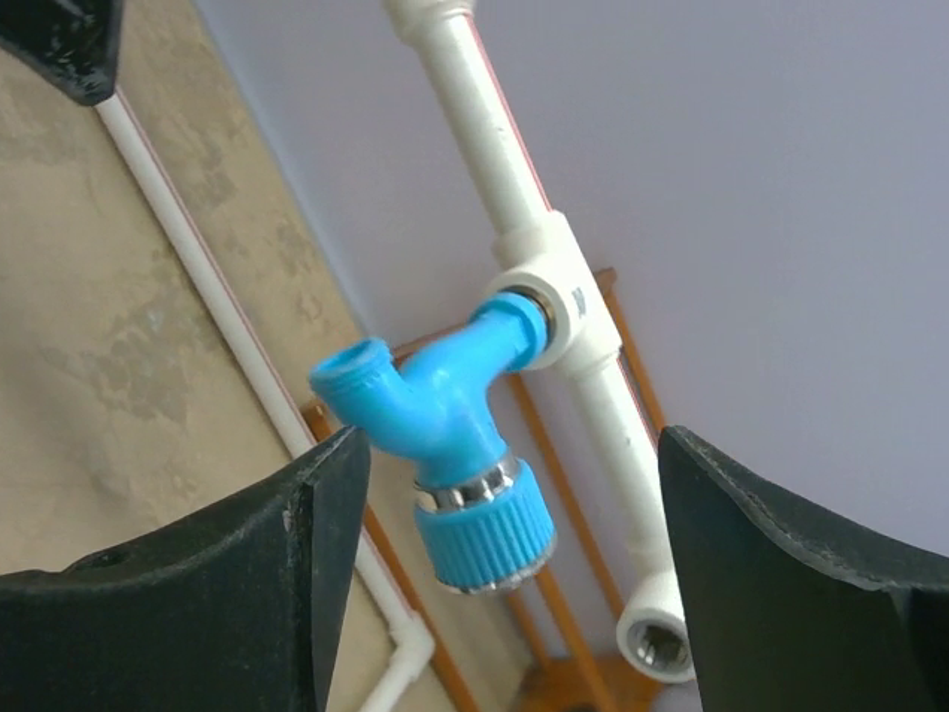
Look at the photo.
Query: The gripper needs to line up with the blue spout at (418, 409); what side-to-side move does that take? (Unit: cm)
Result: That's 2.4 centimetres to the left.
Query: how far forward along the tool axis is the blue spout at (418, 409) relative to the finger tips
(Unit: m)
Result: Roughly 0.011 metres ahead of the tips.
